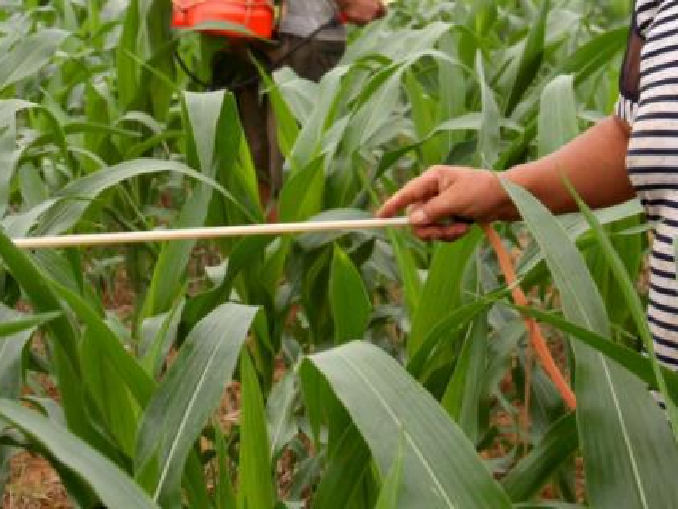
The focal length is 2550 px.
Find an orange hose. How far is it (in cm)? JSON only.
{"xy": [529, 320], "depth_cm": 334.3}
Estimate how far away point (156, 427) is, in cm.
311.5
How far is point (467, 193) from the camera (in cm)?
340.8
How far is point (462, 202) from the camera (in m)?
3.403
